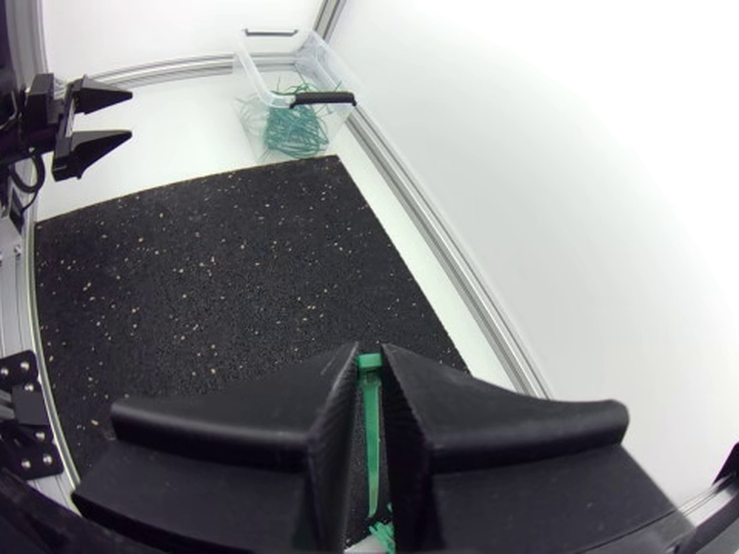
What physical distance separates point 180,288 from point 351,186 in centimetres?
36.1

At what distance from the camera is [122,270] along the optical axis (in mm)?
406

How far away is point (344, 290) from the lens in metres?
0.53

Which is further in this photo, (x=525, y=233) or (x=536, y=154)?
(x=525, y=233)

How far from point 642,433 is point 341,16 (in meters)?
1.11

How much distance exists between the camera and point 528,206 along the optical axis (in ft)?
1.69

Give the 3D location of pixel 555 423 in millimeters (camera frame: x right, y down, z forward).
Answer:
(24, 20, 38)

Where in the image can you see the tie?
(374,439)

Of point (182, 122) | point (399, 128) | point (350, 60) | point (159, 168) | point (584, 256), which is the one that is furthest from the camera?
point (350, 60)

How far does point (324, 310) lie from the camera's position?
0.50 meters

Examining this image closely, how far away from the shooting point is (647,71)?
0.28 metres

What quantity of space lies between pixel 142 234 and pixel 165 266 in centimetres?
6.9

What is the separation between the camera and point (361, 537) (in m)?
0.36

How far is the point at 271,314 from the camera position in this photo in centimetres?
47.0

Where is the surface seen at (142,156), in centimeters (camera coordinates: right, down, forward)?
(-41.3, -21.3, 51.0)

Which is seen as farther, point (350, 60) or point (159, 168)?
point (350, 60)

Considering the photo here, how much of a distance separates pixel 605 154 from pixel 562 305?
252 mm

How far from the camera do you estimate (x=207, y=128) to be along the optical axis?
59.7 cm
